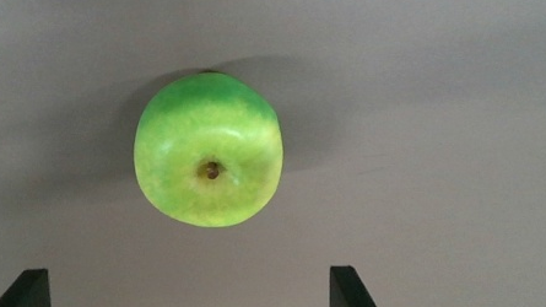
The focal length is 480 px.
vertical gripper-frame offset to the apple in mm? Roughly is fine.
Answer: up by 27 mm
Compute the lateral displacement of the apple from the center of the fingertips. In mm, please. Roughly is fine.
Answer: right by 6 mm
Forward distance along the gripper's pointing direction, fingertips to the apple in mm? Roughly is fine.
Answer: approximately 74 mm
